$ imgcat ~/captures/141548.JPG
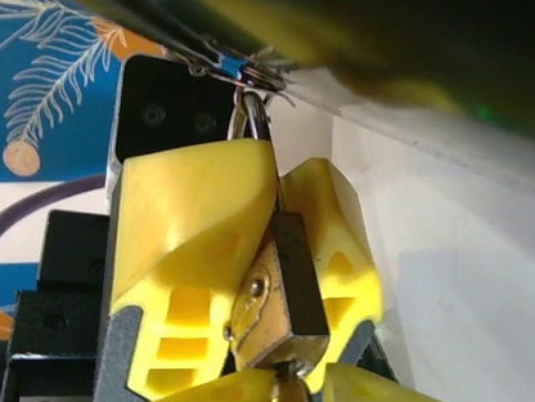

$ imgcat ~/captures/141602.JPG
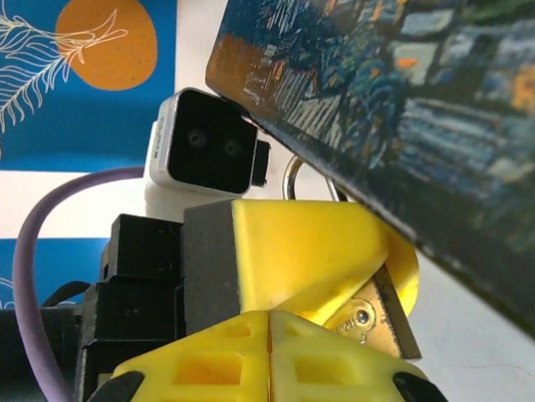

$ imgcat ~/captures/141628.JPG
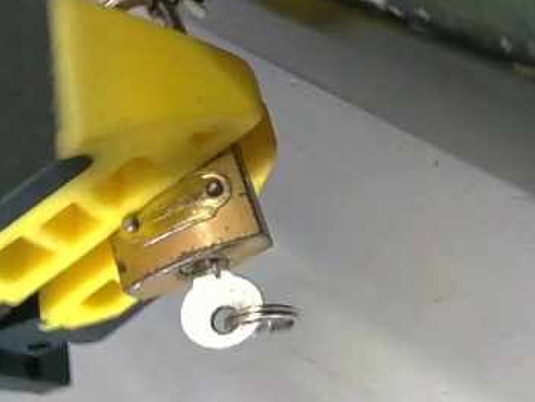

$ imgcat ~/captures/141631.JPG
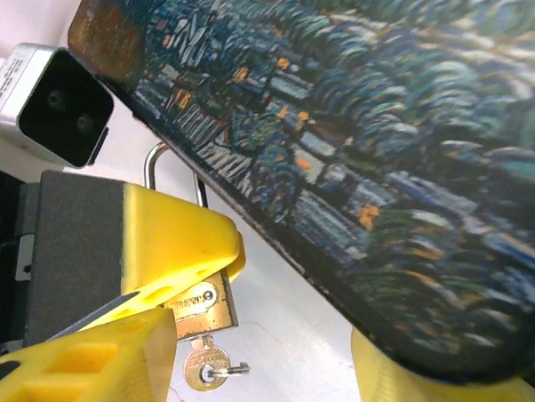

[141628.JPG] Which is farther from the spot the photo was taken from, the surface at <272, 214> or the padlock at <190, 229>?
The surface at <272, 214>

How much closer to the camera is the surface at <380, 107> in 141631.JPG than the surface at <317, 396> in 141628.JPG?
4.8 inches

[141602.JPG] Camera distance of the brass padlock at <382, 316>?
3.7 inches

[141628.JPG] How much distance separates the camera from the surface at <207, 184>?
4.7 inches

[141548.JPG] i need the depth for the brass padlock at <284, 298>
3.3 inches

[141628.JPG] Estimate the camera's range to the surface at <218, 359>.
8.6 inches

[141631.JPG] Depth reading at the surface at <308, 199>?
2.8 inches

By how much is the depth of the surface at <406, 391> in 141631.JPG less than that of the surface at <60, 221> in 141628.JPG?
2.0 inches

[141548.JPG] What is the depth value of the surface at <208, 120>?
7.3 inches

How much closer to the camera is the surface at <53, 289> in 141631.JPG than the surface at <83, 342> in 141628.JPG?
1.9 inches

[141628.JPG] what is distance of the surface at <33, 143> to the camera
4.0 inches

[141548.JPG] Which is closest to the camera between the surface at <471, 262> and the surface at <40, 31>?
The surface at <471, 262>

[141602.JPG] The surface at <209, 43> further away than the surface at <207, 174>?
Yes

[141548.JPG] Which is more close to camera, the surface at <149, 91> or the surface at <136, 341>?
The surface at <136, 341>

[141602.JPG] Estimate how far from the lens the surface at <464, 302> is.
7.7 inches

